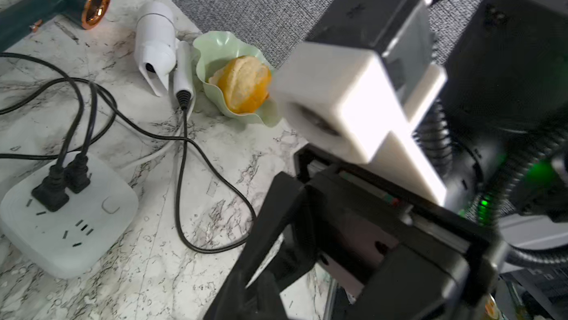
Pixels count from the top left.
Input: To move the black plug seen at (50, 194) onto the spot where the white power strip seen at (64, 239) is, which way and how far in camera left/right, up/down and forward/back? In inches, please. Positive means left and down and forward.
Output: [-0.4, +1.5, +0.1]
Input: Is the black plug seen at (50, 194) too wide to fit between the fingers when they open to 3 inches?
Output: no
